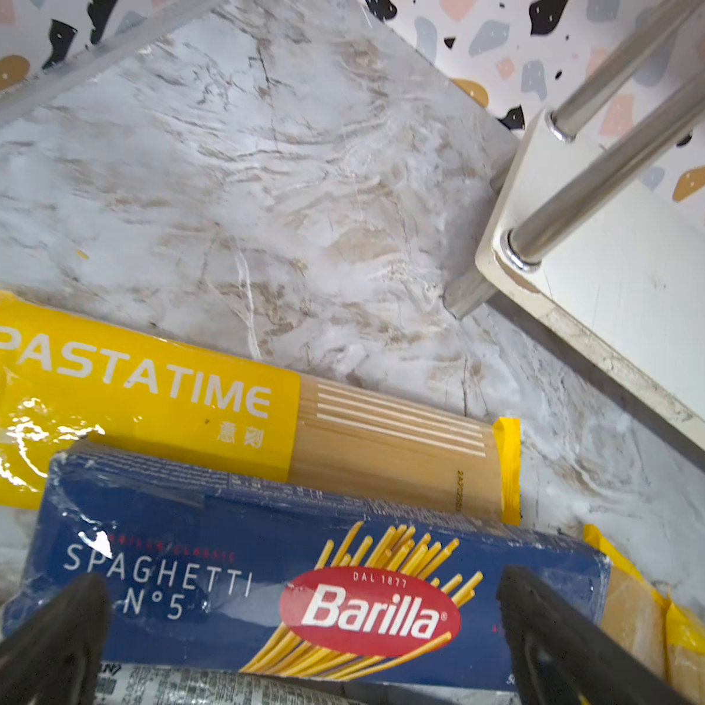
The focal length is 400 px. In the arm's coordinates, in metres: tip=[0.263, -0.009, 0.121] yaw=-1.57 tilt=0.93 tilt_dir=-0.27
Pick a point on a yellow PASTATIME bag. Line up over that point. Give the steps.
Yellow PASTATIME bag: at (114, 398)
Where the gripper would land: (240, 583)
Offset right in the image ≈ -0.059 m
Offset up in the image ≈ 0.073 m
Image right, in the arm's axes = (cos(yaw), sin(yaw)) = (cos(-1.57), sin(-1.57)) = (0.001, -1.000)
Image up, in the arm's axes = (-sin(yaw), cos(yaw)) = (1.000, 0.001)
Move = offset right × image right + offset up × image up = -0.059 × (0.001, -1.000) + 0.073 × (1.000, 0.001) = (0.073, 0.059) m
New position = tip + move = (0.263, -0.009) + (0.073, 0.059) = (0.336, 0.050) m
Distance to move = √(0.073² + 0.059²) = 0.094 m
Lined up before moving (within 0.02 m)? 0.094 ≥ 0.02, so no
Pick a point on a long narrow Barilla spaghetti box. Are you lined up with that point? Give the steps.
Long narrow Barilla spaghetti box: at (299, 550)
Where the gripper would land: (240, 583)
Offset right in the image ≈ 0.024 m
Offset up in the image ≈ 0.011 m
Image right, in the arm's axes = (cos(yaw), sin(yaw)) = (cos(-1.57), sin(-1.57)) = (0.001, -1.000)
Image up, in the arm's axes = (-sin(yaw), cos(yaw)) = (1.000, 0.001)
Move = offset right × image right + offset up × image up = 0.024 × (0.001, -1.000) + 0.011 × (1.000, 0.001) = (0.011, -0.024) m
New position = tip + move = (0.263, -0.009) + (0.011, -0.024) = (0.274, -0.033) m
Distance to move = √(0.011² + (-0.024)²) = 0.026 m
Lined up (within 0.02 m)? 0.026 ≥ 0.02, so no
